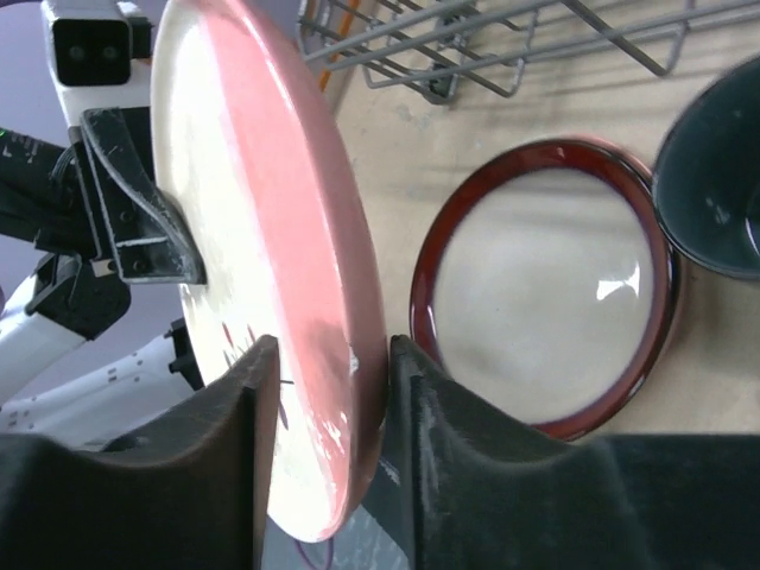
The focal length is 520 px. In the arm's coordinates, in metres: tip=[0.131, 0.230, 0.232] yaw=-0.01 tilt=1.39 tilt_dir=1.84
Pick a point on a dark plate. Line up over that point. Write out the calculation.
Dark plate: pixel (540, 286)
Going straight down, the gripper lands at: (700, 404)
Offset right in the picture ≈ -0.071 m
Offset up in the picture ≈ 0.084 m
Picture right, in the arm's axes = (cos(yaw), sin(yaw)) = (cos(-0.01), sin(-0.01)) = (1.000, -0.010)
Picture up, in the arm's axes = (-sin(yaw), cos(yaw)) = (0.010, 1.000)
Move = offset right × picture right + offset up × picture up = -0.071 × (1.000, -0.010) + 0.084 × (0.010, 1.000) = (-0.070, 0.085) m
Target = tip + move = (0.131, 0.230) + (-0.070, 0.085) = (0.061, 0.315) m
Distance to move = √((-0.070)² + 0.085²) = 0.110 m
Already lined up (within 0.02 m)? 0.110 ≥ 0.02, so no
